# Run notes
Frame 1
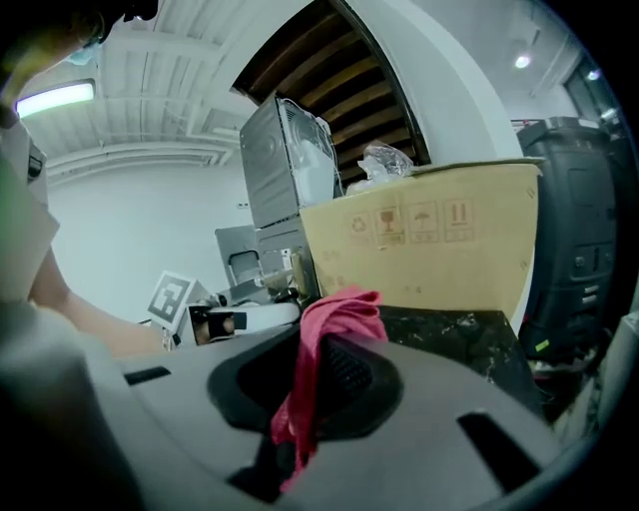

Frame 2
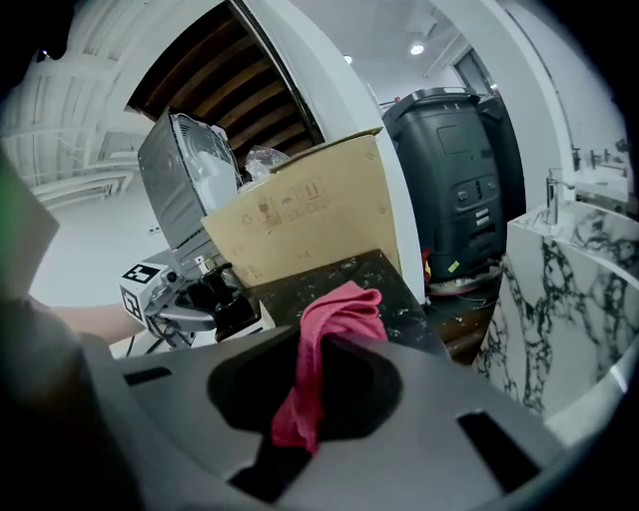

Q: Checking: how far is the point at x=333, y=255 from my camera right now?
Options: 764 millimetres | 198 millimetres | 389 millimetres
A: 389 millimetres
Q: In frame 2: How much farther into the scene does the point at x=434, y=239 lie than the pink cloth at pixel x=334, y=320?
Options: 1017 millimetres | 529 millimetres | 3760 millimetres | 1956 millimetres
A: 529 millimetres
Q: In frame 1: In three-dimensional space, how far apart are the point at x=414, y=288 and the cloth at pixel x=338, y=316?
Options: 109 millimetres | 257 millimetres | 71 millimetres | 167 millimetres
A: 257 millimetres
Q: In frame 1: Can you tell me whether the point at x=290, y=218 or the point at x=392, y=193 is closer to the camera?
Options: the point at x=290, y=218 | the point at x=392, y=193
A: the point at x=392, y=193
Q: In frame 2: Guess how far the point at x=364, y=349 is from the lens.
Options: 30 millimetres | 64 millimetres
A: 64 millimetres
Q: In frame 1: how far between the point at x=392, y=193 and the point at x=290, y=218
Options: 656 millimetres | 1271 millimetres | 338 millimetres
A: 656 millimetres
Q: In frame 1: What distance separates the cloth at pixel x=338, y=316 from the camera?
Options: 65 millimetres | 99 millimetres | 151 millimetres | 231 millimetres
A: 99 millimetres
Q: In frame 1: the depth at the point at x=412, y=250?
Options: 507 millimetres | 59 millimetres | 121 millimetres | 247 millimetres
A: 247 millimetres
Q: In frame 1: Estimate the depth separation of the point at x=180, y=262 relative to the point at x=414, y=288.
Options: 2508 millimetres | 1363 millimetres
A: 1363 millimetres
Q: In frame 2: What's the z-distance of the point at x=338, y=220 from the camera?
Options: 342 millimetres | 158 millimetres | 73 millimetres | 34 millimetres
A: 342 millimetres
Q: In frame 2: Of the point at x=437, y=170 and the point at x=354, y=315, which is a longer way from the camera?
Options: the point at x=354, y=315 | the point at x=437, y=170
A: the point at x=437, y=170
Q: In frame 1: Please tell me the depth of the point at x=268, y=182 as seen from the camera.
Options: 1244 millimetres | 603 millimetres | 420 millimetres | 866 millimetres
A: 866 millimetres
